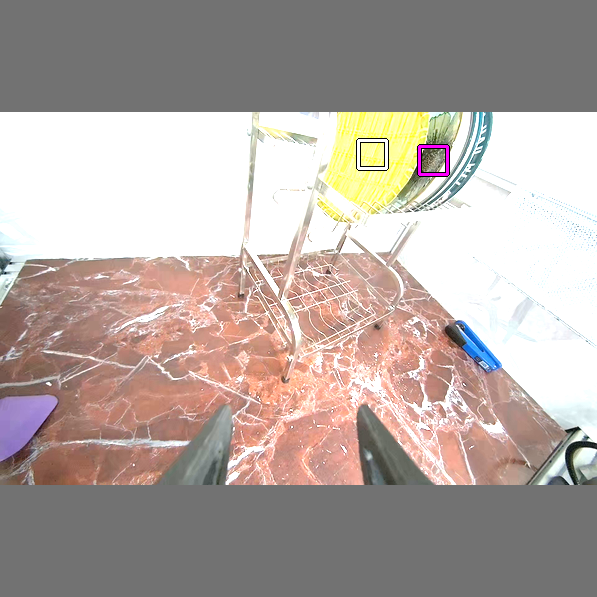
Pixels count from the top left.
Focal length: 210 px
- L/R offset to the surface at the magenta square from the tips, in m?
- 0.18 meters to the right
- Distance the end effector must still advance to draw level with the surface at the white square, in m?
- approximately 0.29 meters
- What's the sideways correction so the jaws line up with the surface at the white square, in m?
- 0.11 meters to the right
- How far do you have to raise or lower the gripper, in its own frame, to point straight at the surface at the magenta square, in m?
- 0.12 meters up
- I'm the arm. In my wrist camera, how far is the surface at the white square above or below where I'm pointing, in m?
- 0.13 meters up
